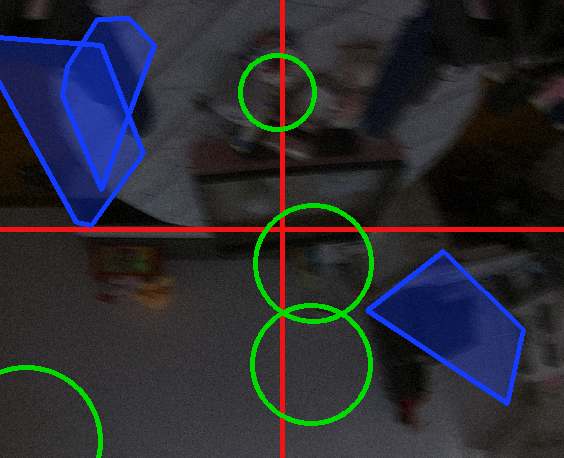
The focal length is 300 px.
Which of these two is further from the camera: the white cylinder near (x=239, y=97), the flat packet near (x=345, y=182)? the flat packet
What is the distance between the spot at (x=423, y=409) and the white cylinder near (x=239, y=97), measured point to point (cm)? 164.0 cm
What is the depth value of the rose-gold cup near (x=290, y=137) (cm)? 29.9 cm
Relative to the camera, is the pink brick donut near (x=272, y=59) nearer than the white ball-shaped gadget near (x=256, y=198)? yes
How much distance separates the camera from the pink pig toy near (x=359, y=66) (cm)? 24.9 cm
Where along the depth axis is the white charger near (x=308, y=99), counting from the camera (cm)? 29.4 cm
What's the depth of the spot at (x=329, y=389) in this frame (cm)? 140.5 cm
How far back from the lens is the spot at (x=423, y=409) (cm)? 121.1 cm
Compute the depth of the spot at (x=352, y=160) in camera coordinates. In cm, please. 35.7 cm
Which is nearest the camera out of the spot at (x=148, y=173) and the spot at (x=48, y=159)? the spot at (x=148, y=173)
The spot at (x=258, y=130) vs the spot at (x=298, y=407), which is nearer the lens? the spot at (x=258, y=130)
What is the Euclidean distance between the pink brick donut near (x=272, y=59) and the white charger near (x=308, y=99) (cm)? 6.6 cm
